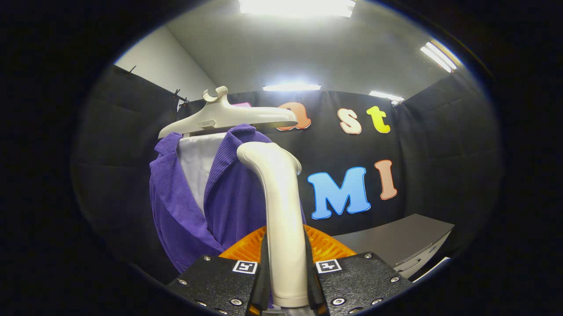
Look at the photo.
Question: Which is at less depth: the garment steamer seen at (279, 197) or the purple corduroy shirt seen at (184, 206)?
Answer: the garment steamer

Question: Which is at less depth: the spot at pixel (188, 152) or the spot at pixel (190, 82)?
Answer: the spot at pixel (188, 152)

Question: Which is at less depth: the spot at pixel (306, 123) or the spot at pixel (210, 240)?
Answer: the spot at pixel (210, 240)

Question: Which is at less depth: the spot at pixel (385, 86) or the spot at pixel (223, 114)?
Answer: the spot at pixel (223, 114)

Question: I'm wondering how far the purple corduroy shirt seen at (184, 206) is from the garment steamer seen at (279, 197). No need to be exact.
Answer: approximately 20 centimeters

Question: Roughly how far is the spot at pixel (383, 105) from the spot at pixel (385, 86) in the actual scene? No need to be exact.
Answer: approximately 241 centimeters

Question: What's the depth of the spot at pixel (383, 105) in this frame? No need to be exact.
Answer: approximately 98 centimeters

